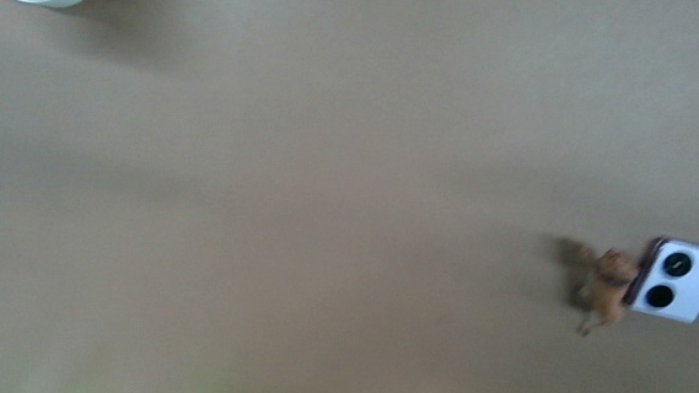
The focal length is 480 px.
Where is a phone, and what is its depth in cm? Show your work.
Position in the image: (678, 280)
Edge pixels: (666, 318), (685, 243)
Apparent size = sqrt((685 - 666)^2 + (318 - 243)^2) = 77 px
Real size: about 8.5 cm
Distance = focal length * real size / apparent size = 480 * 8.5 / 77 = 53.0 cm
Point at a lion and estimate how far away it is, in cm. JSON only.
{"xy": [602, 289], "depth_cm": 48.6}
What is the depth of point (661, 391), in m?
0.580
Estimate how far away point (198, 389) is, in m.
0.635
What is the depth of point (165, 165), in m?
0.528
